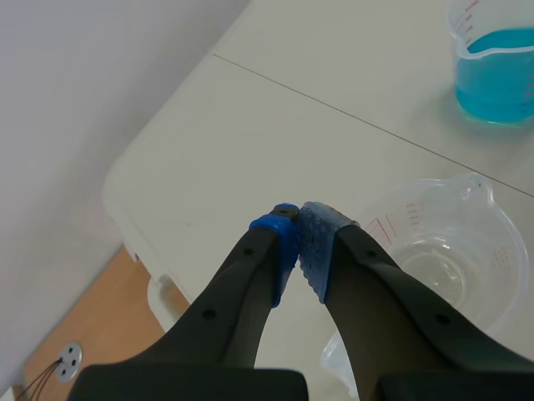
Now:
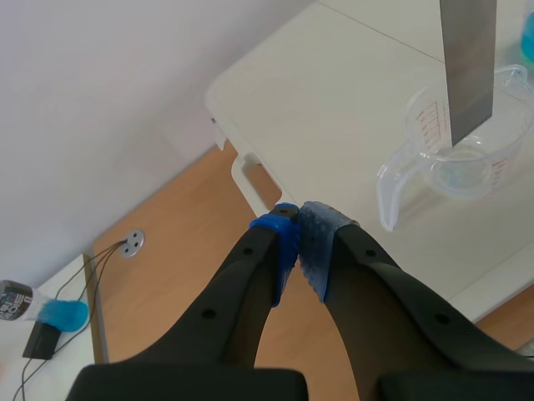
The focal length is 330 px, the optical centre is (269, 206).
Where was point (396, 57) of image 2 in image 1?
[315, 119]
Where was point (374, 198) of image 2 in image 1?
[327, 335]
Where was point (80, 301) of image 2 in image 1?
out of view
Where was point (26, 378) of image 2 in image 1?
out of view
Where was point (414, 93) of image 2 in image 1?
[345, 168]
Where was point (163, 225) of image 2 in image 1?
[101, 331]
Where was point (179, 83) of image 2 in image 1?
[77, 169]
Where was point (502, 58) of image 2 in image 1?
[439, 110]
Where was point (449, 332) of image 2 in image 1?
on the gripper
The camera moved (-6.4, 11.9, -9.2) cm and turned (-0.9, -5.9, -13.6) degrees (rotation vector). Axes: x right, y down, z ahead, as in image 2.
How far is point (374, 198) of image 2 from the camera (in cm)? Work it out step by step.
In image 1: (327, 335)
Lens distortion: small
Without the rotation = (327, 335) rotated by (0.9, 5.9, 13.6) degrees = (330, 346)
Parallax in y = 346 - 198 = 148 px
Pixels from centre = 346 - 206 = 140 px
Depth = (focal length * move down - pixels from centre * move ahead) / parallax = (330 * 11.9 - 140 * (-9.2)) / 148 = (3927 - (-1288)) / 148 = 5215 / 148 = 35.2 cm
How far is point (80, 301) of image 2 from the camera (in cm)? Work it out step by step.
In image 1: out of view, so can't triangulate
Depth ~ 76.6 cm
